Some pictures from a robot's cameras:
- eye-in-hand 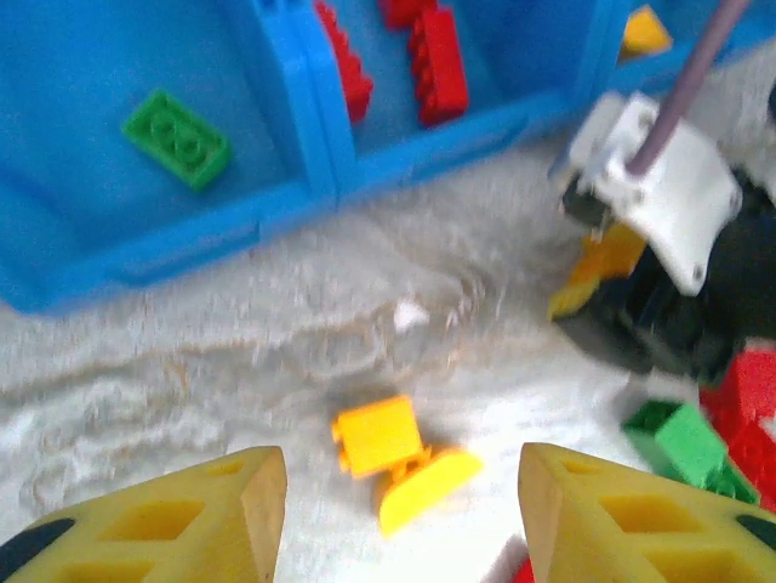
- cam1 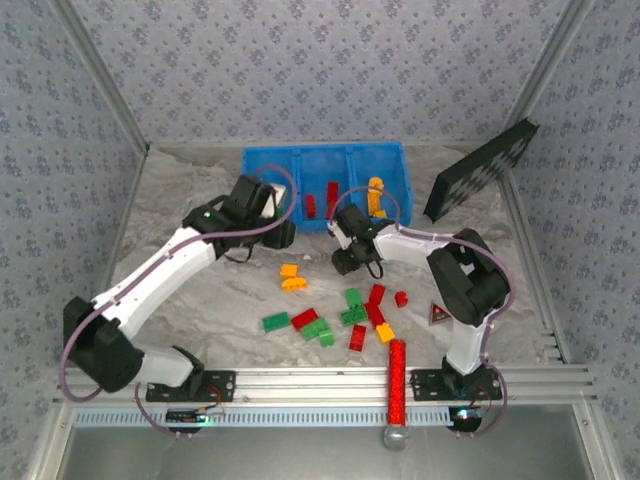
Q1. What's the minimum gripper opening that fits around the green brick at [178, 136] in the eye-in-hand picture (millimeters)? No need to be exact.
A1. The green brick at [178, 136] in the eye-in-hand picture measures 35 millimetres across.

